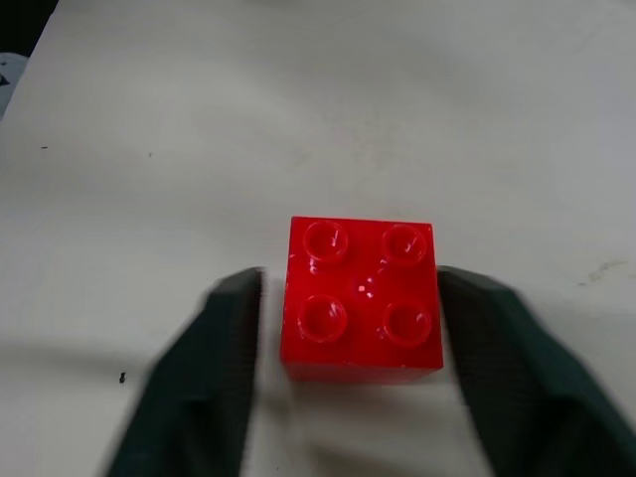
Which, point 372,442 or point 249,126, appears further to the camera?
point 249,126

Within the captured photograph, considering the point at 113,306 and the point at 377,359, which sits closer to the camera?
the point at 377,359

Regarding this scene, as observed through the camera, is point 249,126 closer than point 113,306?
No

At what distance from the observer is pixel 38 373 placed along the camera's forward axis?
3.93 inches

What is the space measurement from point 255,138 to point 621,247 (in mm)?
124

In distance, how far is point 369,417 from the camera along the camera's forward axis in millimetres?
96

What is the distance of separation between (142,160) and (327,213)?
6.4cm

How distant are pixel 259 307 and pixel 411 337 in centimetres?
4.0

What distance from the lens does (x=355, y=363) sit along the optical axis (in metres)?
0.080

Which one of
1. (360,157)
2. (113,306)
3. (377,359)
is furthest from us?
(360,157)

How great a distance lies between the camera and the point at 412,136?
0.460 ft

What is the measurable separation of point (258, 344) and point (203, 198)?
51 mm

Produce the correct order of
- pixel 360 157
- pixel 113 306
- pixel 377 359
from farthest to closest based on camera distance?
pixel 360 157 → pixel 113 306 → pixel 377 359

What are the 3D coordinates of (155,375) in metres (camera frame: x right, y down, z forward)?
(-0.027, 0.023, 0.066)

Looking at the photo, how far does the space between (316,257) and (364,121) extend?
0.246 feet

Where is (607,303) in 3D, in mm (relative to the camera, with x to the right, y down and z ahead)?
(86, 19, 113)

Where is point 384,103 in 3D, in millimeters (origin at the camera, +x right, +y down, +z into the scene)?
(26, -50, 146)

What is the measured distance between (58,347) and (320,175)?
0.091m

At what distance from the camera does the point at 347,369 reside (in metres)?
0.085

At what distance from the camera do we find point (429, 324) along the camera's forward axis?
8.0 centimetres

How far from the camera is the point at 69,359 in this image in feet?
0.333

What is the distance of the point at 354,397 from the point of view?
0.098 metres

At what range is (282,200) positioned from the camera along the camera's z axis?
12.6cm
